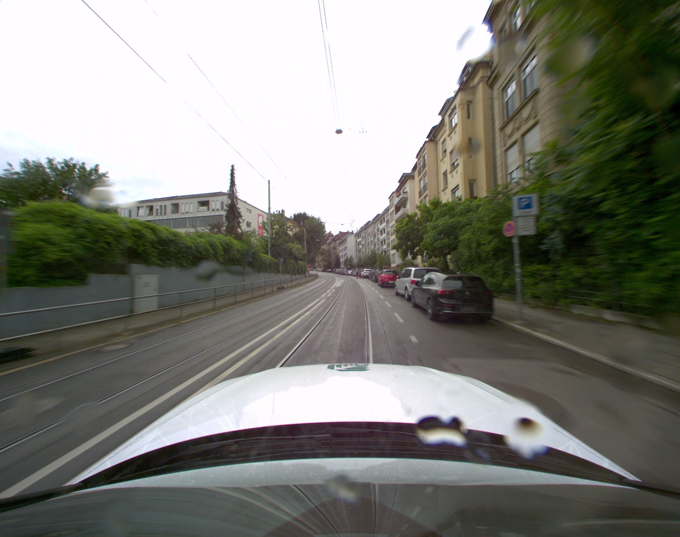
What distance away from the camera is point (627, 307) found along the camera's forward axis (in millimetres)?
6359

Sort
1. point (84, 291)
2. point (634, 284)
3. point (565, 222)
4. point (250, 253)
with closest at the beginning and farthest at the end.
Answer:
point (634, 284), point (565, 222), point (84, 291), point (250, 253)

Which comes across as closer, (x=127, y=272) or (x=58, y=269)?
(x=58, y=269)

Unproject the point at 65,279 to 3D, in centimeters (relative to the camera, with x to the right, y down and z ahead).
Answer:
(-838, 38, 763)

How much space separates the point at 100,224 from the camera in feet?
27.9

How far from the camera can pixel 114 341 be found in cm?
599

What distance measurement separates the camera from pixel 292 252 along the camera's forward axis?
34.7 metres

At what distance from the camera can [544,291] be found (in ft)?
29.5

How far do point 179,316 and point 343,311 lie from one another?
566cm

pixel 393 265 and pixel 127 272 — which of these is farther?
pixel 393 265

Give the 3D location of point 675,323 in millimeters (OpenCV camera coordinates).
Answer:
(6662, 1120, 5123)

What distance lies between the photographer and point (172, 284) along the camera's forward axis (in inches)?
461

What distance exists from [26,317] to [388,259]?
5424 centimetres

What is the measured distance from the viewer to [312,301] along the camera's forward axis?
1272 cm

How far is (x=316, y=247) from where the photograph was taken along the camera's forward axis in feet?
262

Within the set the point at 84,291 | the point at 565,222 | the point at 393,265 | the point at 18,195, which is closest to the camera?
the point at 565,222

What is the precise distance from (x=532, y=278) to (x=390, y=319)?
6155 millimetres

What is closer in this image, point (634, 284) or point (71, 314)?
point (634, 284)

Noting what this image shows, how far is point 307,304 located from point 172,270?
6432 millimetres

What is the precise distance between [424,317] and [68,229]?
11.4 meters

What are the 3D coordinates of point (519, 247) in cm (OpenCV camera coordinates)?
(718, -79, 1045)

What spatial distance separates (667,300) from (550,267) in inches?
123

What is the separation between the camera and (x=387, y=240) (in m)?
63.3
